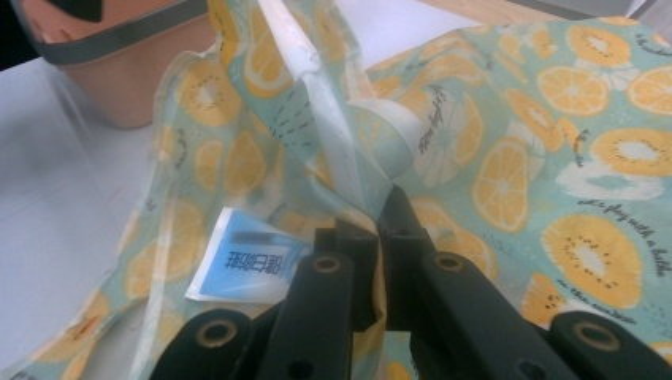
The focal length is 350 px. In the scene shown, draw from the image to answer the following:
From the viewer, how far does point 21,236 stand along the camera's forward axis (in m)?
0.253

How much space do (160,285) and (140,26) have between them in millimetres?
198

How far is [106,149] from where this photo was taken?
30.1 centimetres

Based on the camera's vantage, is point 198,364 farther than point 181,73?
No

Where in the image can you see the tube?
[254, 265]

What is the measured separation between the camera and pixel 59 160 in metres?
0.298

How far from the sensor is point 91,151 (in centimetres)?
30.2

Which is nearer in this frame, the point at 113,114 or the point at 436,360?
the point at 436,360

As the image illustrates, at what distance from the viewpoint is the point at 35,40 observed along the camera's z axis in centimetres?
25.8

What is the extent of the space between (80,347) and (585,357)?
23.4 centimetres

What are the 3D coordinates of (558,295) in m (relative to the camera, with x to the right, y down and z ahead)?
(0.114, 0.054, 0.174)

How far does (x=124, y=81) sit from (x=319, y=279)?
0.294 meters

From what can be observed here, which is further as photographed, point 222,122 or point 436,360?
point 222,122

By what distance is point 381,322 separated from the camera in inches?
3.09

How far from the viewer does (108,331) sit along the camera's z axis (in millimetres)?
196

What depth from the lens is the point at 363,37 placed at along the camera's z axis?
0.372 meters

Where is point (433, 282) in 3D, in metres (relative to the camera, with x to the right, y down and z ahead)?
(0.019, 0.018, 0.066)
